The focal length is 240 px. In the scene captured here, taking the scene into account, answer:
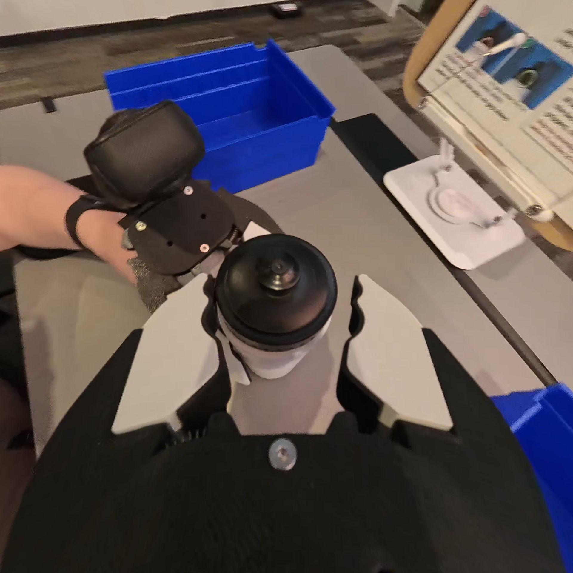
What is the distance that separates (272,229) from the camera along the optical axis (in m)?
0.20

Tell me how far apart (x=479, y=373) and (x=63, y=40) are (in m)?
3.12

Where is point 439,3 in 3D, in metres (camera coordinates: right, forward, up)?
(1.628, 2.559, 3.016)

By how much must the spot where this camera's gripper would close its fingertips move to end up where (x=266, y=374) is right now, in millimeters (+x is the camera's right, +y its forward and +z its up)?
(-18, 90, -92)

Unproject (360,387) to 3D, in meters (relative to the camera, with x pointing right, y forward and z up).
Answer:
(0.021, 0.068, -0.029)

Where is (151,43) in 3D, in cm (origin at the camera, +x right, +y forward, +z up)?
(-104.7, 186.8, 188.9)

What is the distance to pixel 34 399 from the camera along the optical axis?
276 millimetres

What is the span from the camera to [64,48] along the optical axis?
1762 millimetres

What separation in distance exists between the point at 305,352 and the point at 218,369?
0.290 ft

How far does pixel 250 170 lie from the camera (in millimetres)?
381

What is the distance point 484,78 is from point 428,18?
348.2cm

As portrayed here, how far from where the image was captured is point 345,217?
0.41 meters

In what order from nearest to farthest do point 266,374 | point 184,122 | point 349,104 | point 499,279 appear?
point 184,122 < point 266,374 < point 499,279 < point 349,104

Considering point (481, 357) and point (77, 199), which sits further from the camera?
point (481, 357)

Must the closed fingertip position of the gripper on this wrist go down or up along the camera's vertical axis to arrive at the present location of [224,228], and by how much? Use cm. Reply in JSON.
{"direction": "up", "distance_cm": 3.7}

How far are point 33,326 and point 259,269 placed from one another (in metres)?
0.37

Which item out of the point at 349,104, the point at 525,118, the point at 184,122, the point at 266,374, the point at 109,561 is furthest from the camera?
the point at 349,104

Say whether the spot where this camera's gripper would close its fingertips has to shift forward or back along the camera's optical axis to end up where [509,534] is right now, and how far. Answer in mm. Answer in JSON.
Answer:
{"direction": "back", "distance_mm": 103}

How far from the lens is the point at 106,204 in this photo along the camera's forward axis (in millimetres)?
235

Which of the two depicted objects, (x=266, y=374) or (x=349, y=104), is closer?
(x=266, y=374)

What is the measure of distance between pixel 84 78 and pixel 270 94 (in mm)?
2052

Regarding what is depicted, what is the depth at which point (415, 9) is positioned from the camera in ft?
8.06

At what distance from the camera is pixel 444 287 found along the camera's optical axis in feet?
1.22

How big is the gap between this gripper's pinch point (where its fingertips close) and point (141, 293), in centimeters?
9.8

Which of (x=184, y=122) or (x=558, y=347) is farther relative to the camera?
(x=558, y=347)

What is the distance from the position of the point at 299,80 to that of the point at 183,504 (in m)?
0.52

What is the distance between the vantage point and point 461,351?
1.097 feet
